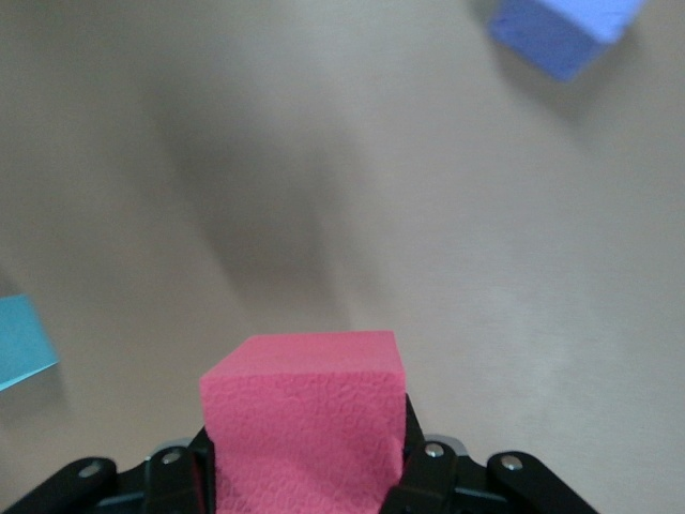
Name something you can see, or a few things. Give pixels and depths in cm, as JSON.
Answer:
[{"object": "red block", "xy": [305, 418], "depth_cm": 11.7}]

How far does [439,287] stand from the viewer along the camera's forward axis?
0.286 m

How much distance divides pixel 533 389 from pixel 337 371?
22.1cm

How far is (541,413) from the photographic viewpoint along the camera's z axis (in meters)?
0.284

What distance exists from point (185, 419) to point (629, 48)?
0.402 meters

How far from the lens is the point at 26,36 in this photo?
1.023 feet

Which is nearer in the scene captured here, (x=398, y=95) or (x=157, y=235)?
(x=398, y=95)

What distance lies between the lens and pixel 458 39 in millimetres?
272

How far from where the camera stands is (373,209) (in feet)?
0.942

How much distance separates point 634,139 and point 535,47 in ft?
0.287

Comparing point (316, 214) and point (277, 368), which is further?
point (316, 214)

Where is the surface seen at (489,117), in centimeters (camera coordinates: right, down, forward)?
(9.6, -9.4, 27.3)

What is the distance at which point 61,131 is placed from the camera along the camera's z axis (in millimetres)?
314

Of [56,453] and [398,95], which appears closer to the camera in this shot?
[398,95]

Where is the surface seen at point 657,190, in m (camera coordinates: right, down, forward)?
(0.201, -0.044, 0.264)

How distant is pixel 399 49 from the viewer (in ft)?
0.909

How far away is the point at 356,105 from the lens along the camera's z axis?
0.283 meters

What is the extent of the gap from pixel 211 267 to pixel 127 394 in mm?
125
